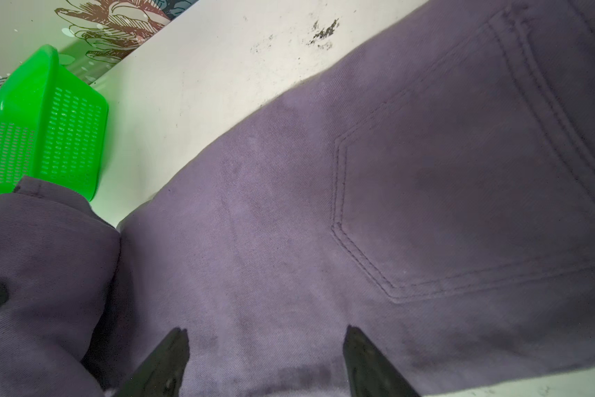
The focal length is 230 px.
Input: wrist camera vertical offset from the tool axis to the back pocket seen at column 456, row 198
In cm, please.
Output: up 2.7
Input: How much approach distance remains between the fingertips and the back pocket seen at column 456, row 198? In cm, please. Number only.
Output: 7.0
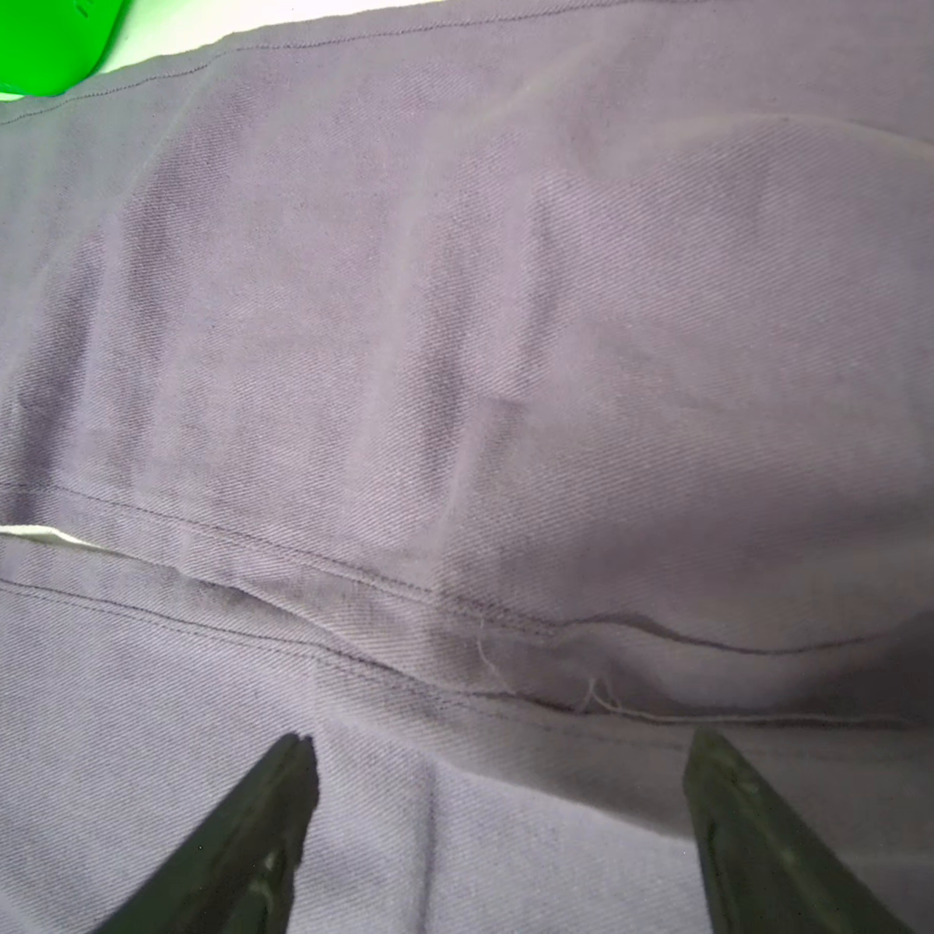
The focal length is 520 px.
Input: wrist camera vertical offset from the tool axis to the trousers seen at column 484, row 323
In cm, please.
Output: up 4.9
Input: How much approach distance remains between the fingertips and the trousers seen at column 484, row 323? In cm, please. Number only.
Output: 11.1
